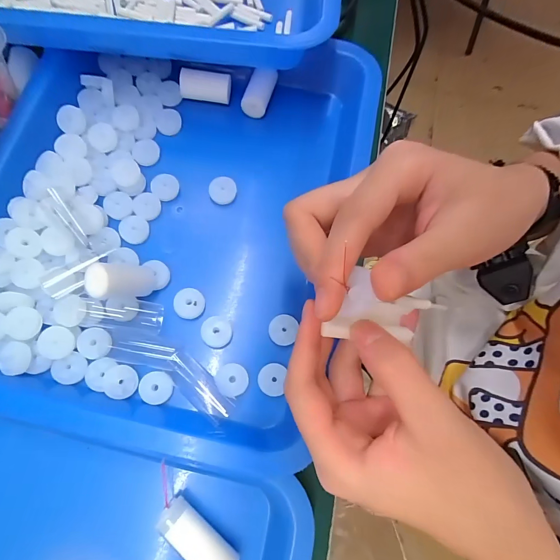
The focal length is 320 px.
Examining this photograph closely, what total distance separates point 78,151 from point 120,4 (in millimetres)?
127

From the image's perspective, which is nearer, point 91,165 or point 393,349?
point 393,349

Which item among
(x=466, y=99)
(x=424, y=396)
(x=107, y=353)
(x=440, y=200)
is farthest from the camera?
(x=466, y=99)

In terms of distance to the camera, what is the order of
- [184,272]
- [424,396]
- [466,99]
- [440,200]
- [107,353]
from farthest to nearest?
[466,99] → [184,272] → [107,353] → [440,200] → [424,396]

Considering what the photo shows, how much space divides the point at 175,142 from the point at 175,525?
0.277 m

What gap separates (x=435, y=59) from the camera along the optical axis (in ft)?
4.642

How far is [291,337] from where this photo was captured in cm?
21.9

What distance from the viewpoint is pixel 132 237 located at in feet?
0.766

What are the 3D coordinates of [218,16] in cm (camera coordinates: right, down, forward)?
(-5.1, -20.5, 27.6)

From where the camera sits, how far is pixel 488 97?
4.969 feet

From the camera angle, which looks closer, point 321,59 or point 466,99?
point 321,59

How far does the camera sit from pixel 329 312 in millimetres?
127

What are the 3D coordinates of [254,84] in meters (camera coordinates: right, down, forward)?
(-0.022, -0.154, 0.276)

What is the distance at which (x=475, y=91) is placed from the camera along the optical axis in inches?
59.33

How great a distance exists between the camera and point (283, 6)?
12.37 inches

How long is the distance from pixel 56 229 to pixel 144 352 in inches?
4.27

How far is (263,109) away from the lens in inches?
11.22

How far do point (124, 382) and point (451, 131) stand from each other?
1.711m

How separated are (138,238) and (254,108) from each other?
147 millimetres

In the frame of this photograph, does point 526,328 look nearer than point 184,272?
No

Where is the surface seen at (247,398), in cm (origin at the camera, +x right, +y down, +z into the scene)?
(-2.2, 7.8, 20.1)

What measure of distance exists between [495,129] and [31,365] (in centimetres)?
184.1

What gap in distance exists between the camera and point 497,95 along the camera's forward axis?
59.52 inches
